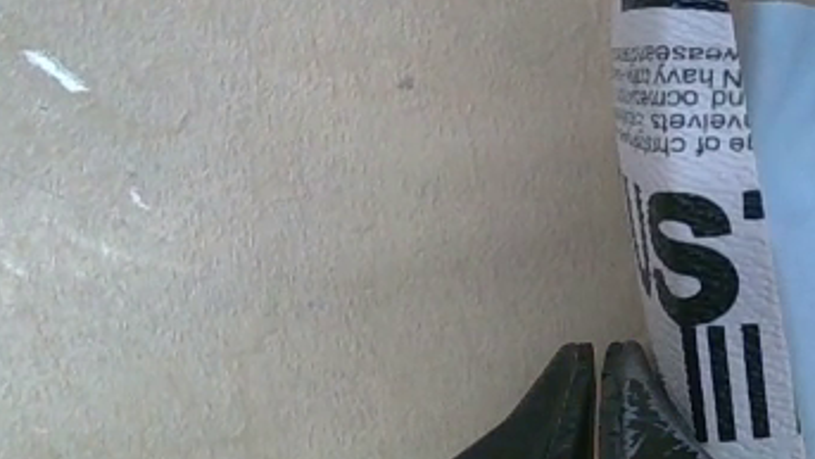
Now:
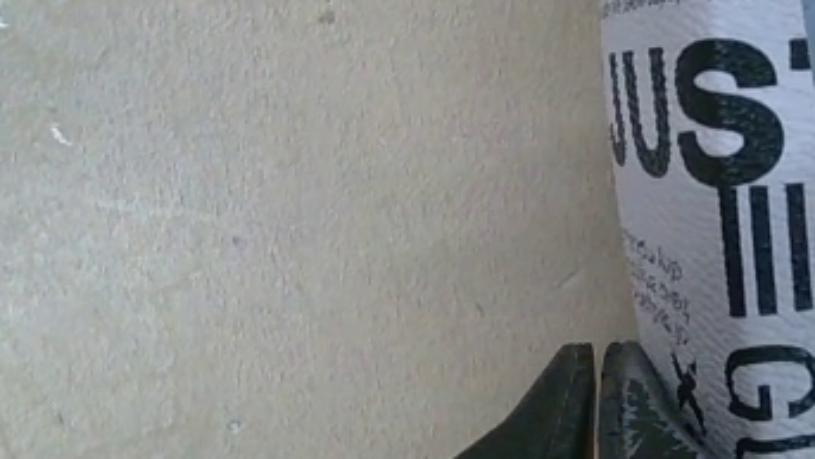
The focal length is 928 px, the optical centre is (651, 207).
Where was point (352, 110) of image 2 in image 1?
[429, 175]
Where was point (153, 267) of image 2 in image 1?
[228, 332]
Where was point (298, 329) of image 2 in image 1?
[370, 392]
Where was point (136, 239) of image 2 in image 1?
[212, 303]
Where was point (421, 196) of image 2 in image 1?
[494, 259]
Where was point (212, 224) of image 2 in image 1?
[288, 288]
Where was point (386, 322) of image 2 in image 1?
[457, 384]
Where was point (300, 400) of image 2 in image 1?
out of view
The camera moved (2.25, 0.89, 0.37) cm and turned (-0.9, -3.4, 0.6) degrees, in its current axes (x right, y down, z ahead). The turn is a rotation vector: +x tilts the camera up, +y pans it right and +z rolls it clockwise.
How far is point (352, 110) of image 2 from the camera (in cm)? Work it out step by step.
Match in image 1: (429, 175)
Lens distortion: small
With the camera's turn undone = (429, 175) rotated by (0.9, 3.4, -0.6) degrees = (486, 163)
Shift in x = 486 - 352 = 134 px
Pixels from centre = 486 - 651 = -165 px
Depth = (focal length * move right - pixels from centre * move ahead) / shift = (928 * 2.25 - (-165) * 0.37) / 134 = (2088 - (-61.05)) / 134 = 2149.05 / 134 = 16.0 cm
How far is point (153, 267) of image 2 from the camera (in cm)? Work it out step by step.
Match in image 1: (228, 332)
Lens distortion: small
With the camera's turn undone = (228, 332) rotated by (0.9, 3.4, -0.6) degrees = (295, 318)
Shift in x = 295 - 153 = 142 px
Pixels from centre = 295 - 651 = -356 px
Depth = (focal length * move right - pixels from centre * move ahead) / shift = (928 * 2.25 - (-356) * 0.37) / 142 = (2088 - (-131.72)) / 142 = 2219.72 / 142 = 15.6 cm
